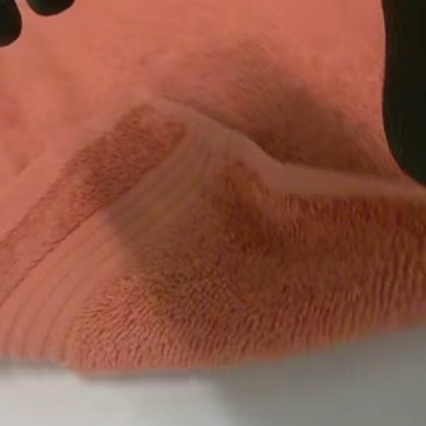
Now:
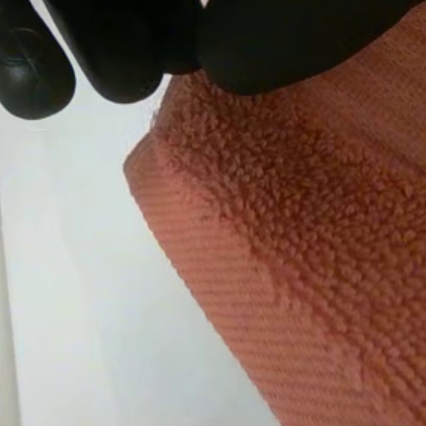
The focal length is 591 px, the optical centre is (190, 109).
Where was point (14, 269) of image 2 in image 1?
out of view
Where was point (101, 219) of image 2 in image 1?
out of view
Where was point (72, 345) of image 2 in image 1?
out of view
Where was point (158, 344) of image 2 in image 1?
out of view
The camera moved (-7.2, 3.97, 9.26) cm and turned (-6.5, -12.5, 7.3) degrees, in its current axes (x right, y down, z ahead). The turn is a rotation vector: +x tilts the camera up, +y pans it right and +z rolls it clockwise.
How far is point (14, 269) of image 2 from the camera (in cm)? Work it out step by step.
Match in image 1: out of view, so can't triangulate
Depth by eye ≈ 37.1 cm
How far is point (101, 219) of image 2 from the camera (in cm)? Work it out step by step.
Match in image 1: out of view, so can't triangulate
Depth by eye ≈ 32.3 cm
